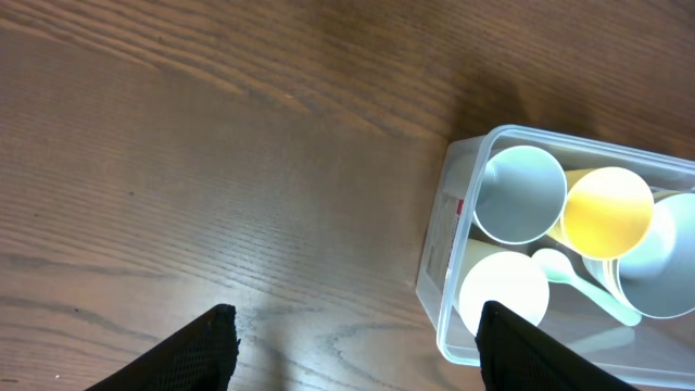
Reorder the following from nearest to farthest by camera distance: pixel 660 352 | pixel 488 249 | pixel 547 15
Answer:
pixel 488 249, pixel 547 15, pixel 660 352

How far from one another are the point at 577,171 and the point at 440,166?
0.380 ft

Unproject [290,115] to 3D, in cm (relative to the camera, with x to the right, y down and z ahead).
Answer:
(-5.5, -7.4, 32.5)

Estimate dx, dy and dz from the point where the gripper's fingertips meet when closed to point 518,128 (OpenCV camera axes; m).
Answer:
(0.121, -0.082, 0.155)

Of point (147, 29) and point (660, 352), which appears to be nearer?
point (147, 29)

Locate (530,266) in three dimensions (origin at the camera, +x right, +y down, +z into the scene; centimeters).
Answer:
(14.2, 5.6, 27.6)

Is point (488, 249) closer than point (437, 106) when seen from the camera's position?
Yes

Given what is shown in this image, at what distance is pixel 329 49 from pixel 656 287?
1.329 ft

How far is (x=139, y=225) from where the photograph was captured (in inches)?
12.68

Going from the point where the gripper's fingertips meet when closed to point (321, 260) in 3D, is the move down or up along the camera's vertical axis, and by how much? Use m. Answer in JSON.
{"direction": "down", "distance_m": 0.029}

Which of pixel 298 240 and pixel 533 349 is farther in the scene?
pixel 298 240

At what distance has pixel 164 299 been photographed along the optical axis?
335 millimetres

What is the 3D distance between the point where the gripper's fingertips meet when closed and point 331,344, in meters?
0.29

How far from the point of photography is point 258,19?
310 mm

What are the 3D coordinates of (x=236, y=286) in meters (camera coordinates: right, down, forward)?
(-0.111, 0.087, 0.342)

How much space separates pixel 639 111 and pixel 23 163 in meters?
0.59

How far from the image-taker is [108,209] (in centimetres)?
31.6

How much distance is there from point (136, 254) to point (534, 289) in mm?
349

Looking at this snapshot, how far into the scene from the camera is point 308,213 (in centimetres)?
34.0

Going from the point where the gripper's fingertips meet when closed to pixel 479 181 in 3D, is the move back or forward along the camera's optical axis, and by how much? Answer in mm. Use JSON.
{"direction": "forward", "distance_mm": 162}

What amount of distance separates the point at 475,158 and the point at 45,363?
0.43 metres

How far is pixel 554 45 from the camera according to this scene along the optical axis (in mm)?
346

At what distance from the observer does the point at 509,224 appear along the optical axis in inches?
11.76

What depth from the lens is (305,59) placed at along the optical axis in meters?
0.32

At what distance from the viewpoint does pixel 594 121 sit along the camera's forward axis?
0.36 metres

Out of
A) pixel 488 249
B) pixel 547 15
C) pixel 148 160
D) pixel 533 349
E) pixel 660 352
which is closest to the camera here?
pixel 533 349

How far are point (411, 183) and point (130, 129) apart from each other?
10.27 inches
